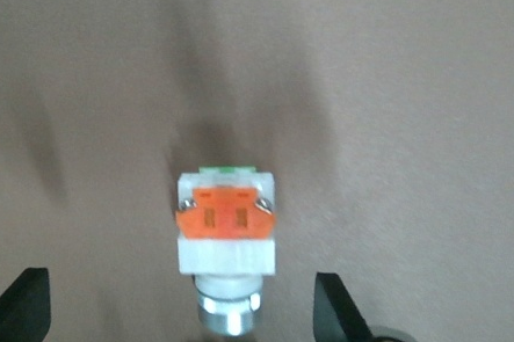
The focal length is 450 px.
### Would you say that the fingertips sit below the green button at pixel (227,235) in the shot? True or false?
true

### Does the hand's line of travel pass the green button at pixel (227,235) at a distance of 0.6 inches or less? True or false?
false

